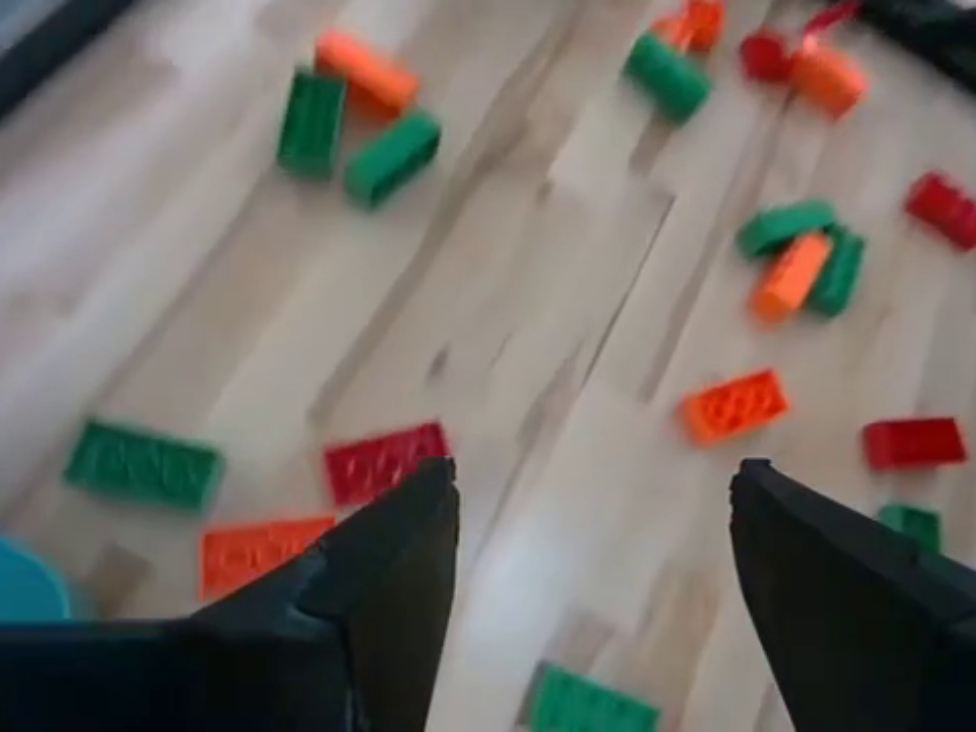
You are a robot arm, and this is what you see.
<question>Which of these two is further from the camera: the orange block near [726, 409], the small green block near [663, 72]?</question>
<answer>The small green block</answer>
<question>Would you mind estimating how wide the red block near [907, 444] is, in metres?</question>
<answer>0.032 metres</answer>
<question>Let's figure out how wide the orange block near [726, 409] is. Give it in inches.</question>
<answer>1.2 inches</answer>
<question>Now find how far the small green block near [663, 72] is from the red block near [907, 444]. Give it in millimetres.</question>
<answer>308 millimetres</answer>
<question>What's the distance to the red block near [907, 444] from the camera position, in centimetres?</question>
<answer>43.2 centimetres</answer>
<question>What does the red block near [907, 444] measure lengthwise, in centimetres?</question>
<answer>6.7 centimetres</answer>
